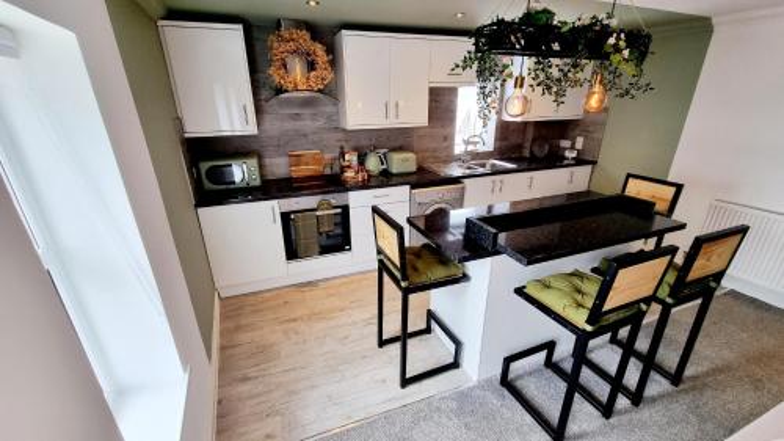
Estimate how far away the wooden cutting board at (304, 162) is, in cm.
336.3
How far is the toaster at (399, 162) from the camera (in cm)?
354.1
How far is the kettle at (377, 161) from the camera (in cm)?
345.1
